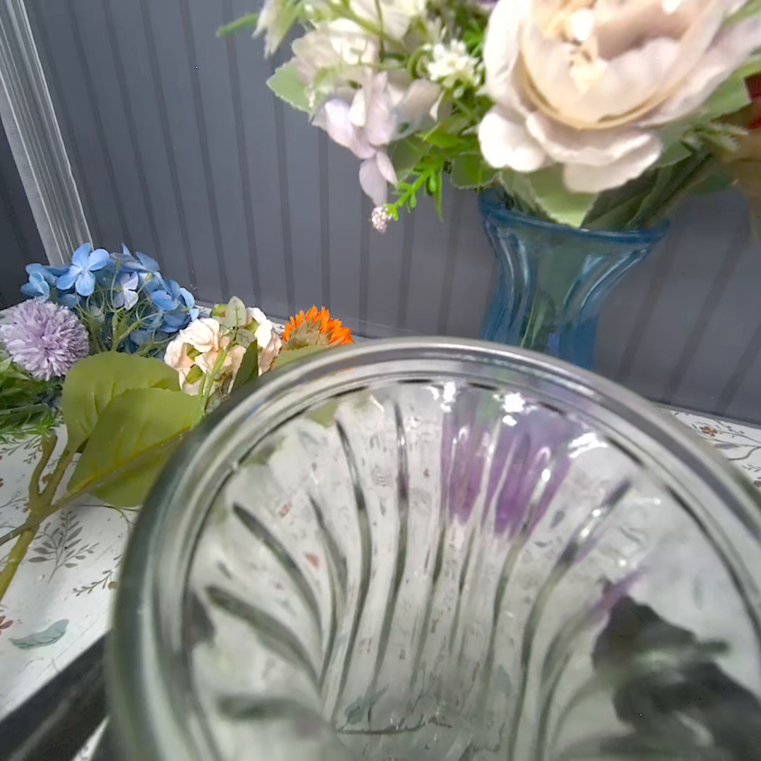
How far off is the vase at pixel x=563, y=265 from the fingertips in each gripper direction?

Right: 0.086 m / up: 0.036 m / forward: 0.149 m

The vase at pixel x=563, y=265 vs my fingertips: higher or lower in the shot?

Higher

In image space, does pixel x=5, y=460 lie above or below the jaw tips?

Above

